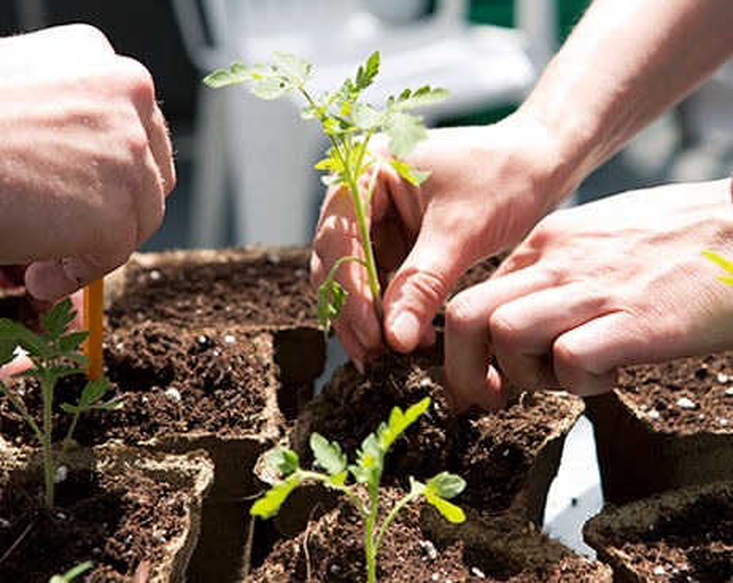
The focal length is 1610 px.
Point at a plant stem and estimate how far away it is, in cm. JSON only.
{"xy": [48, 437], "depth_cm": 61.2}
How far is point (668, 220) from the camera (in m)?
0.692
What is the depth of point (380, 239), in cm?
76.5
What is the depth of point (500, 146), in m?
0.739
